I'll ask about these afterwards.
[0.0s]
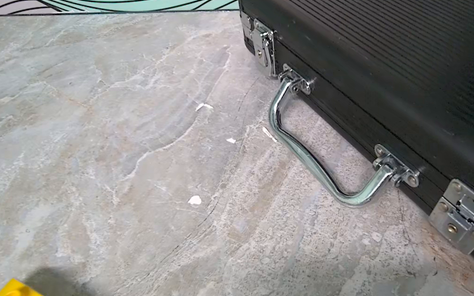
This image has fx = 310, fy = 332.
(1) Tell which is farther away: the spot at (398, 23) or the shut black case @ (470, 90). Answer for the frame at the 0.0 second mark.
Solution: the spot at (398, 23)
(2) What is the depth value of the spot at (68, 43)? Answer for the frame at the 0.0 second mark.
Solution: ~15.4 inches
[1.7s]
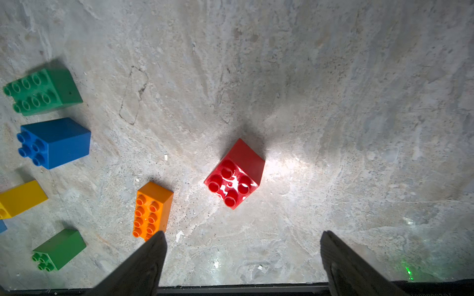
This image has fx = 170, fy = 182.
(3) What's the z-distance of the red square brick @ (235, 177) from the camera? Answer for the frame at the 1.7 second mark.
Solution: ~5.0 inches
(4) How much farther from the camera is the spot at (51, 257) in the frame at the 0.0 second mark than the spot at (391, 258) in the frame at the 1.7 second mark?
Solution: 2.3 inches
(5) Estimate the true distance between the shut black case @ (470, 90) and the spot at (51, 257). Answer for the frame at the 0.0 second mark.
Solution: ~10.8 inches
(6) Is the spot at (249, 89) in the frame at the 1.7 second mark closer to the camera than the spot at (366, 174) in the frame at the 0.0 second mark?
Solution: yes
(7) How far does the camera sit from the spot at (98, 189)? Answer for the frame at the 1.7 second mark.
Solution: ~8.7 inches
